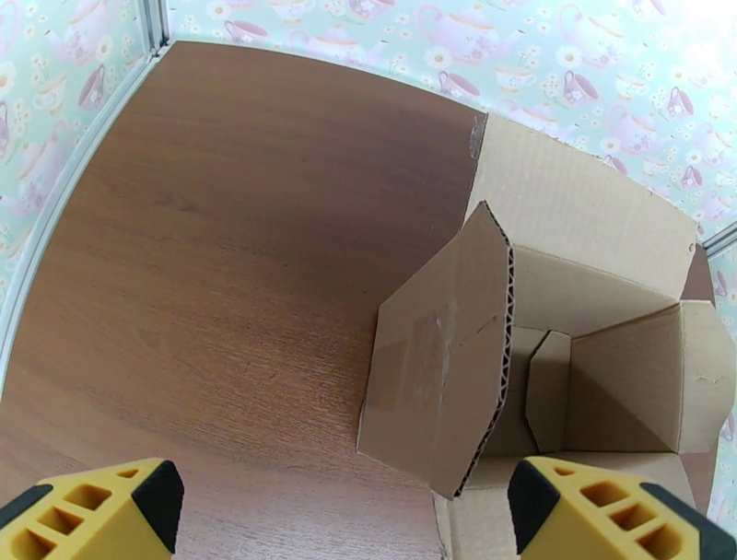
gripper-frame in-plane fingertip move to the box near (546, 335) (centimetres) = right: 21.5, down: 13.6
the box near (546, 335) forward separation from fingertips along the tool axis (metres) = 0.257
